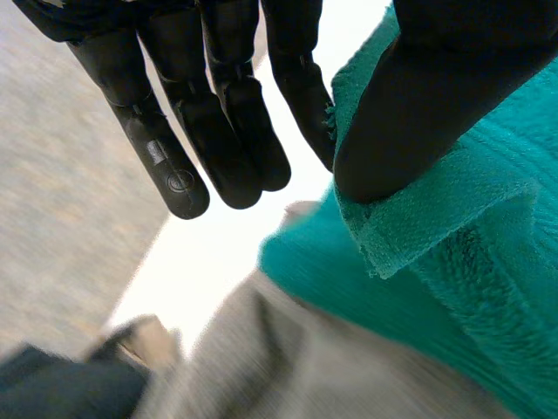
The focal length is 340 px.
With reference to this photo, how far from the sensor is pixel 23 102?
48.1 centimetres

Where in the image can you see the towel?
(454,263)

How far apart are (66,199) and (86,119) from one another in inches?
5.02

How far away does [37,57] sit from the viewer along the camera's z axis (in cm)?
47.9

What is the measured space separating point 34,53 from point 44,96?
57 millimetres

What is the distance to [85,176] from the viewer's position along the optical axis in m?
0.534

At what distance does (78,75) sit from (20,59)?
0.070 metres

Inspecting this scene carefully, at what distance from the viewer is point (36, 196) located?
505mm

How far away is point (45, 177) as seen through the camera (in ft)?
1.665

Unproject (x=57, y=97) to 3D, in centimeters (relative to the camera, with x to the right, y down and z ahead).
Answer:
(-32.7, -16.9, 49.8)

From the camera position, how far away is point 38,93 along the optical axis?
0.487 m

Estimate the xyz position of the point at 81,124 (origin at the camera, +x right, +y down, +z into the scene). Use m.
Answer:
(-0.303, -0.134, 0.519)

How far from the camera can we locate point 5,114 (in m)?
0.474

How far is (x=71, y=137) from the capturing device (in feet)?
1.691
